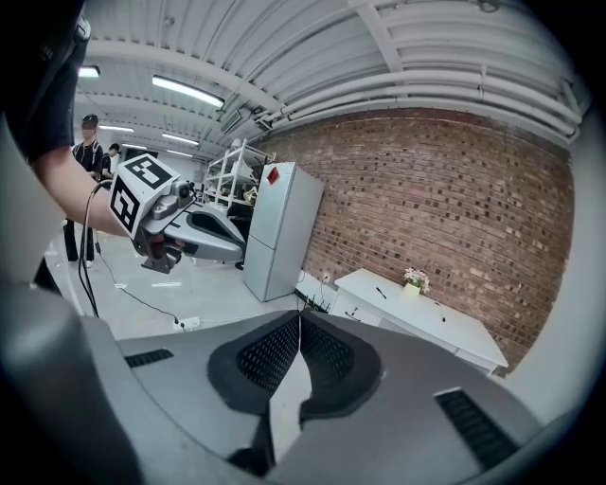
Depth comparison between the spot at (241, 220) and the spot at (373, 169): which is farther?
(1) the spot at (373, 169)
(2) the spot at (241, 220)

2

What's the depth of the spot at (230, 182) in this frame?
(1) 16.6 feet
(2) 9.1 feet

2

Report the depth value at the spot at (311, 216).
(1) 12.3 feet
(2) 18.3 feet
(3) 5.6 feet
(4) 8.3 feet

3

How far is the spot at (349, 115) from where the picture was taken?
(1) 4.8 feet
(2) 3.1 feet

1

